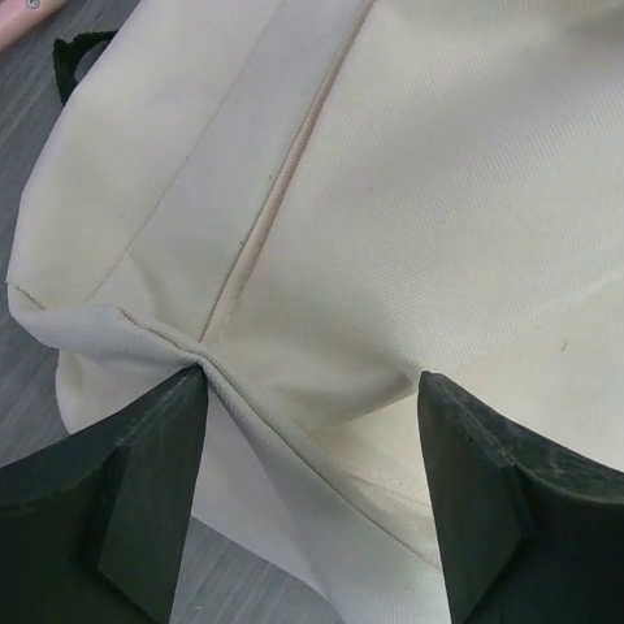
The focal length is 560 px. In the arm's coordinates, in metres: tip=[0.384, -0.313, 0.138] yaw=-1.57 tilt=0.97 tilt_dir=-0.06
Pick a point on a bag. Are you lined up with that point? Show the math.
Bag: at (360, 194)
Where the gripper would land, going straight down: (305, 381)
Gap right in the picture ≈ 0.015 m
Gap up in the picture ≈ 0.051 m
Picture right, in the arm's axes = (cos(yaw), sin(yaw)) = (cos(-1.57), sin(-1.57)) = (0.001, -1.000)
Picture up, in the arm's axes = (-sin(yaw), cos(yaw)) = (1.000, 0.001)
Move = gap right × picture right + gap up × picture up = 0.015 × (0.001, -1.000) + 0.051 × (1.000, 0.001) = (0.051, -0.015) m
Goal = tip + move = (0.384, -0.313) + (0.051, -0.015) = (0.435, -0.328) m
Distance to move = √(0.051² + (-0.015)²) = 0.053 m
Lined up (within 0.02 m)? 0.053 ≥ 0.02, so no
